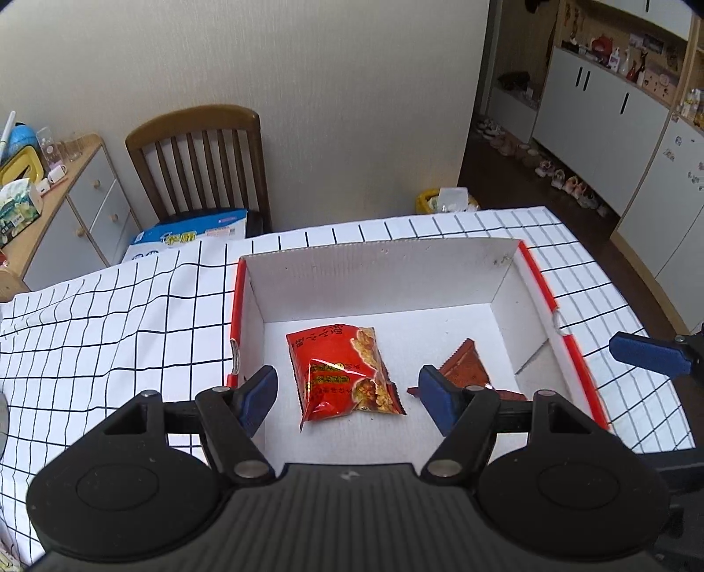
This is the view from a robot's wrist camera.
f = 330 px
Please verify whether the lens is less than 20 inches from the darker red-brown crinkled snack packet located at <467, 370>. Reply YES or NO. YES
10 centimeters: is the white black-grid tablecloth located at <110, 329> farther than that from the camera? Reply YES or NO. YES
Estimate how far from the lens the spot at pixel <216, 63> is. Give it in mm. I'd estimate 707 millimeters.
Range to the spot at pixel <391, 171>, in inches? I'd say 46.6 inches.
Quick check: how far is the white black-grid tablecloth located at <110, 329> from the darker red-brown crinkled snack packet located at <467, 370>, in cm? approx 42.7 centimeters
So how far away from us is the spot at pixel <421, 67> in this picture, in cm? About 86.9 centimeters.
